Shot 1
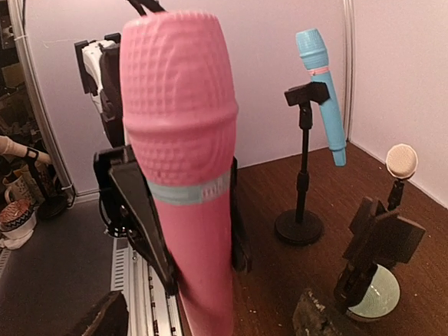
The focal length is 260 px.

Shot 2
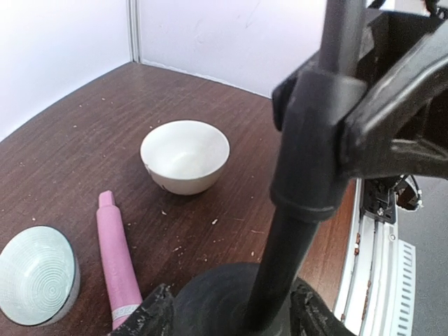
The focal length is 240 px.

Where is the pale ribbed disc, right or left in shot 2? left
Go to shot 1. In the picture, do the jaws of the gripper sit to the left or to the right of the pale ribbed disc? left
